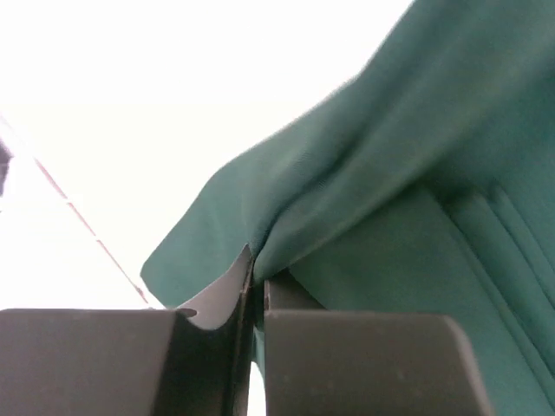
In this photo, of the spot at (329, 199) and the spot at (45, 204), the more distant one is the spot at (45, 204).
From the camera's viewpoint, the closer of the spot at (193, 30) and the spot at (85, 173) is the spot at (193, 30).
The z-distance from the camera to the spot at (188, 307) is 3.1 inches.
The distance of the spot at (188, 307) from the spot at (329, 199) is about 2.7 inches.
